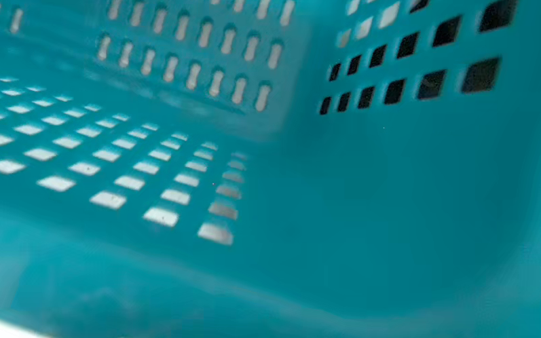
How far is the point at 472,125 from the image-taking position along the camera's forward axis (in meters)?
0.083

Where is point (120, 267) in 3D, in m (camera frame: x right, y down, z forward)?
(-0.022, 0.013, 0.064)

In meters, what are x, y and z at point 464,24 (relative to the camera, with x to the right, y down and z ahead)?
(0.036, -0.026, 0.095)

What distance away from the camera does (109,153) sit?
0.347 feet

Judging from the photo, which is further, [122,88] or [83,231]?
[122,88]

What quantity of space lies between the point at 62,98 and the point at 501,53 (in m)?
0.124

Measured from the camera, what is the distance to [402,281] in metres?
0.074

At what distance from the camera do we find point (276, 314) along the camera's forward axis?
0.066 metres

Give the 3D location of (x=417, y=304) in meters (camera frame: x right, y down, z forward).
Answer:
(0.020, 0.018, 0.070)

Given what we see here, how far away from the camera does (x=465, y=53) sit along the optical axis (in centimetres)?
9.2

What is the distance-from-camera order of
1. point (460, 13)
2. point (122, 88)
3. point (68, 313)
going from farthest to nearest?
point (122, 88), point (460, 13), point (68, 313)

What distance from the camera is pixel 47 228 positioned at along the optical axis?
0.208 feet

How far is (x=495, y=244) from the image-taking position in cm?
7.0

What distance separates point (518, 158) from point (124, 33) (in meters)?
0.138

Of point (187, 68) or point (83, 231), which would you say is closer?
point (83, 231)

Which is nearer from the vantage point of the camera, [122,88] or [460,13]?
[460,13]

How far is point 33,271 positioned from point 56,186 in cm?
1.8

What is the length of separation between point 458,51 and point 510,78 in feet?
0.056

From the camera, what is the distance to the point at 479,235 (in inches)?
2.86

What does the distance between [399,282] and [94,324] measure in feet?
0.152

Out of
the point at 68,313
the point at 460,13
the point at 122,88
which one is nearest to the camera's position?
the point at 68,313

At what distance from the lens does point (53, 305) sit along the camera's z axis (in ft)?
0.207

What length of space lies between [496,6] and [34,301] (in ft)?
0.296
